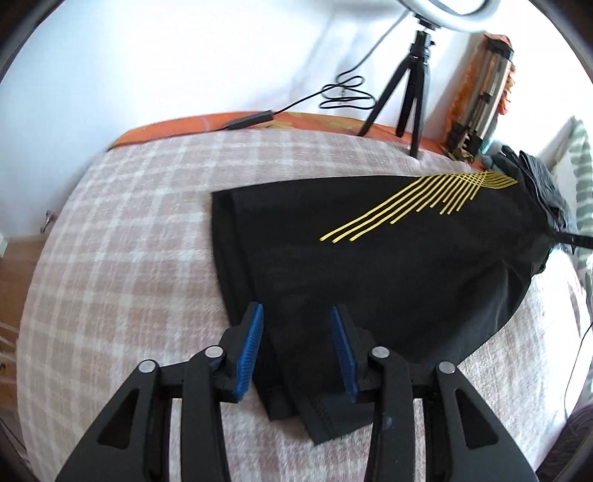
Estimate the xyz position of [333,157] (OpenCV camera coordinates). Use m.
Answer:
(0.047, -0.113, 0.262)

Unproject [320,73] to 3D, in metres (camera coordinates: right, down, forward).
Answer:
(0.042, -0.293, 0.292)

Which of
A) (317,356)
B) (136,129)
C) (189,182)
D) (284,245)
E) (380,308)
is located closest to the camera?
(317,356)

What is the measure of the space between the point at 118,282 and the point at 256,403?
0.14 m

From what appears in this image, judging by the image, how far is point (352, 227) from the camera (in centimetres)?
19.0

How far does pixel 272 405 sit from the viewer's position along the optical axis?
0.11 meters

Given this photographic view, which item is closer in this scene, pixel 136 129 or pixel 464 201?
pixel 464 201

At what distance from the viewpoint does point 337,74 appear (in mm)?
294

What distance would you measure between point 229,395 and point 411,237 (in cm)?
19.0

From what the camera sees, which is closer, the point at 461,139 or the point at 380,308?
the point at 380,308

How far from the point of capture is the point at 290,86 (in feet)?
1.02

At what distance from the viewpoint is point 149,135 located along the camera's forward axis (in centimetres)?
29.0

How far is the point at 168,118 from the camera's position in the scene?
32.3 centimetres

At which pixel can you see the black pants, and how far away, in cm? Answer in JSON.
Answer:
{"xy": [371, 260], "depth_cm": 17.2}

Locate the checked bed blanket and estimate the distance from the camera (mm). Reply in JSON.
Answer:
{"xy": [130, 223], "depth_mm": 181}

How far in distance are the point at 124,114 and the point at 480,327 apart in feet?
1.98

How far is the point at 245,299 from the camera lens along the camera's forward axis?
148mm

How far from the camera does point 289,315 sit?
140 mm

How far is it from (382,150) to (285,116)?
6.75 inches
